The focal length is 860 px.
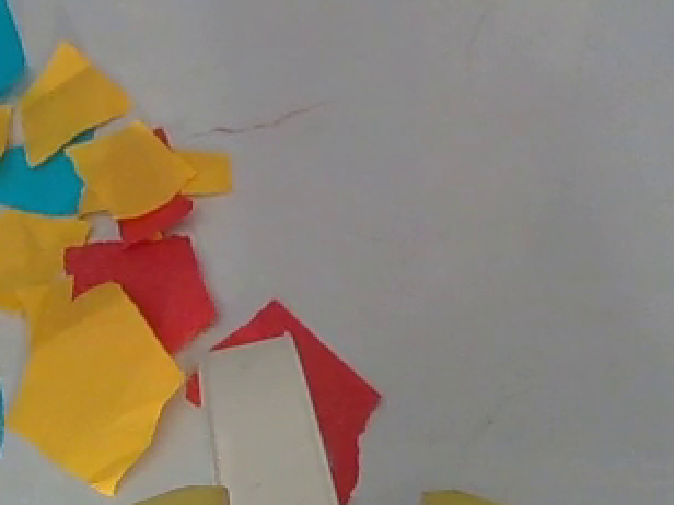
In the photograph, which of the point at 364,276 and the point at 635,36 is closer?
the point at 364,276

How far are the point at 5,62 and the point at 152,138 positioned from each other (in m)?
0.09

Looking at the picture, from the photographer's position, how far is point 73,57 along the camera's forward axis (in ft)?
1.29

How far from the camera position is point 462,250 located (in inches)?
13.23

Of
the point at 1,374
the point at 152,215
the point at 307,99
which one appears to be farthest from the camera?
the point at 307,99

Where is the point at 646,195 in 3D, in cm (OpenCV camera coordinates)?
(12.2, -2.3, 34.1)

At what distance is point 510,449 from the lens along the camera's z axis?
0.30 m

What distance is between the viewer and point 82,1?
0.41 meters

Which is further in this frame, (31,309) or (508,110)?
(508,110)

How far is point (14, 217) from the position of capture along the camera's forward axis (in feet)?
1.17

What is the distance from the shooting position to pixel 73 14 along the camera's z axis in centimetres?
40.6

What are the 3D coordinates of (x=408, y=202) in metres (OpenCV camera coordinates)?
(0.028, -0.020, 0.347)

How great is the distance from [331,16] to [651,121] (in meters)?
0.15

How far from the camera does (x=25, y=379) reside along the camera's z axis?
0.32m

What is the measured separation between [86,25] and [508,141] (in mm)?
205

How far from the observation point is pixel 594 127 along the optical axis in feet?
1.17

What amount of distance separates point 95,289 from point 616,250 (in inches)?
7.97
